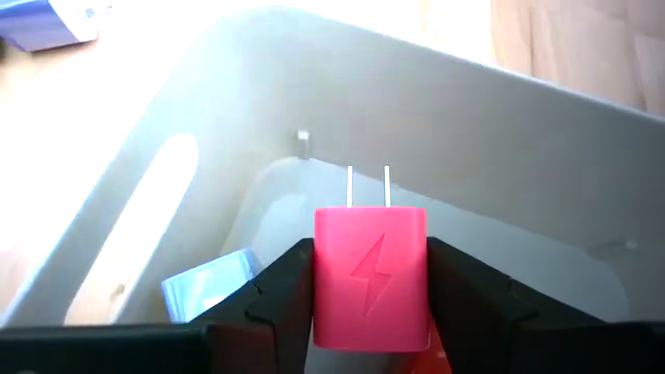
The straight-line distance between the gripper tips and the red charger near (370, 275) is 0.02 m.
